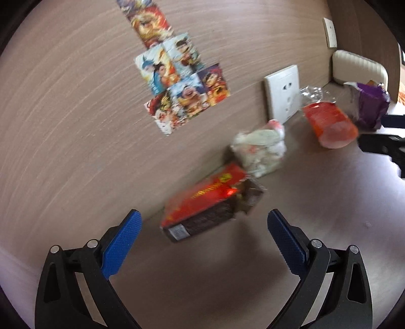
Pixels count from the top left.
1. Could you estimate how far point x=235, y=49 is from the camera? Give it in centimetres.
12.7
2. Tell me how far into the scene the wooden nightstand at x=329, y=228 sits, measured from the camera. Give it in centimetres.
10.4
3. Answer this for the image: point x=307, y=208 closer to the camera than point x=303, y=54?
yep
4. So how far is point x=307, y=208 from point x=150, y=251? Give it in centimetres.
18.0
